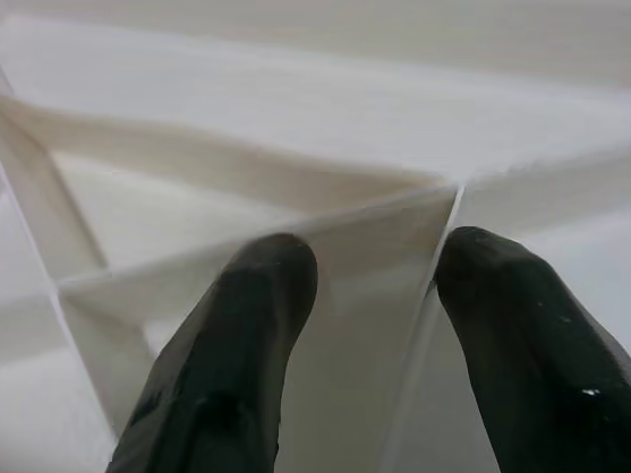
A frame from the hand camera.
**Which sits closer to the camera, the point at (x=380, y=209) or the point at (x=47, y=179), in this frame?**
the point at (x=380, y=209)

**Is the point at (x=496, y=303) less than 100 mm out from the lens?**
yes

**How do the point at (x=534, y=292) and the point at (x=406, y=395) compare, which is closer to the camera?**
the point at (x=534, y=292)

